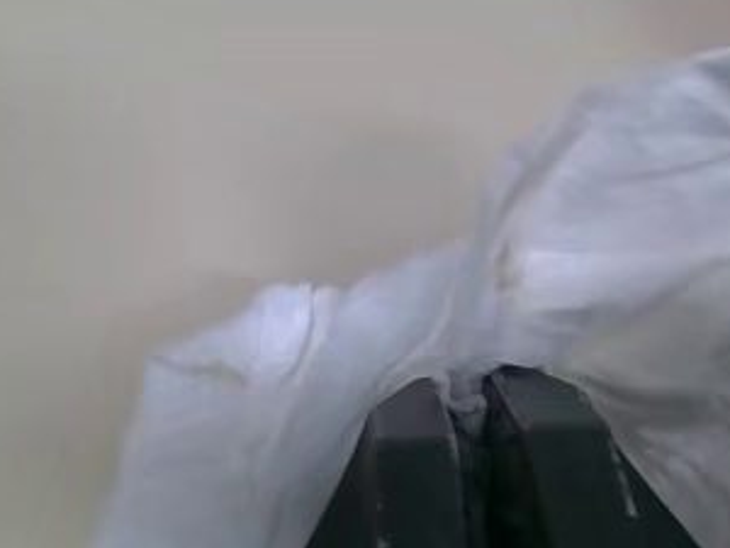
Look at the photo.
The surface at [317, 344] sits 4 in from the camera.
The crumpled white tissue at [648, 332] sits 4 in from the camera.
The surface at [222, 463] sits 4 in from the camera.
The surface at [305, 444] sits 4 in from the camera.
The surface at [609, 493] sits 3 in from the camera.
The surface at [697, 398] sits 4 in from the camera.
